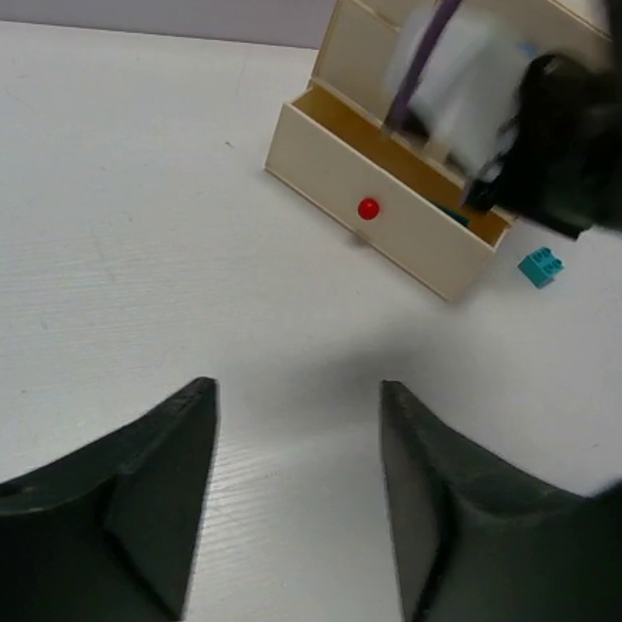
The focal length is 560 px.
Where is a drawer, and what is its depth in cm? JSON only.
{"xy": [328, 151], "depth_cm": 49.3}
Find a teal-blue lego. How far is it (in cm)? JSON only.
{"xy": [541, 267], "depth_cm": 57.4}
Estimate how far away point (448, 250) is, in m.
0.493
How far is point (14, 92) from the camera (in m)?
0.505
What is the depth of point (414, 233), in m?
0.501
